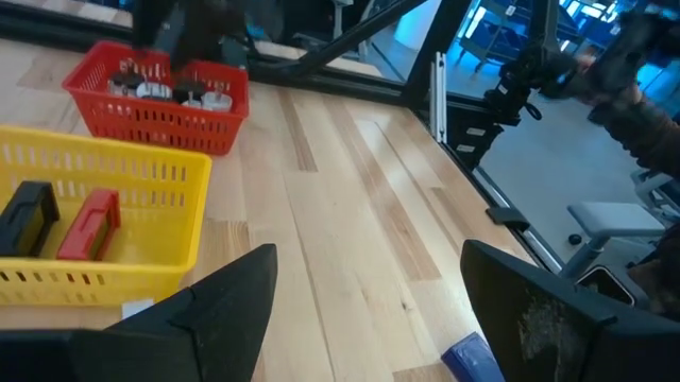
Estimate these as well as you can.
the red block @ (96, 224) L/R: Left
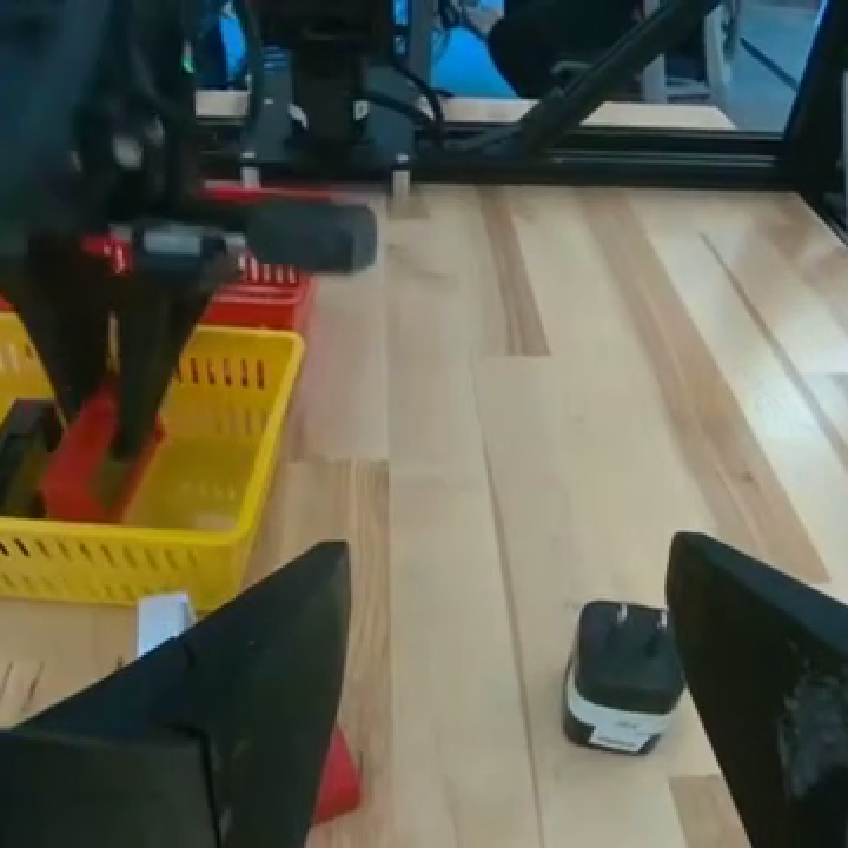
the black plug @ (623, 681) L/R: Right
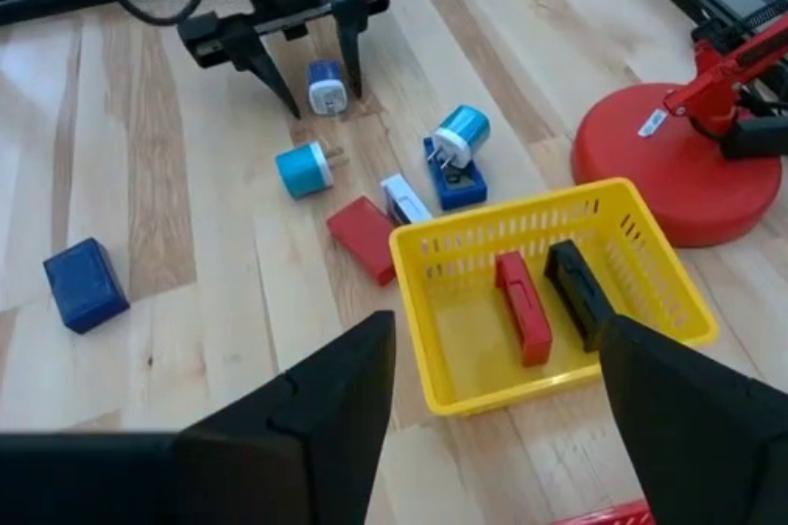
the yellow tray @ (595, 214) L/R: Right
